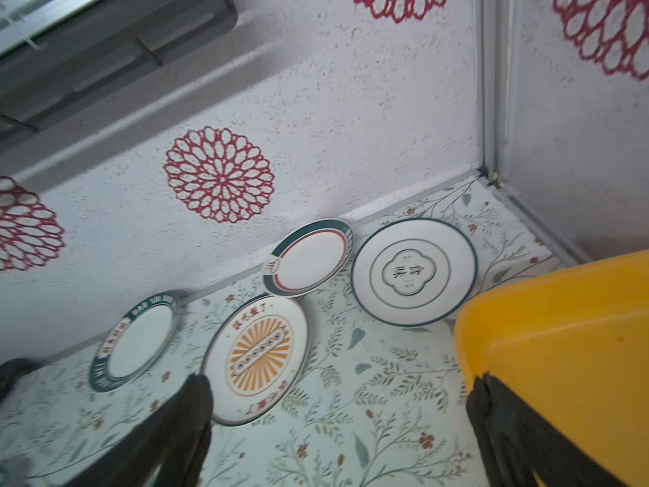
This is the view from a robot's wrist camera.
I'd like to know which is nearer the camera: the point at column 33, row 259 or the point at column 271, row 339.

point at column 271, row 339

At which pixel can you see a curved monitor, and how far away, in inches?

Not in this picture.

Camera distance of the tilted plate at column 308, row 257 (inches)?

20.0

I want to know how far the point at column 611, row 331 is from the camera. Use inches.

9.6

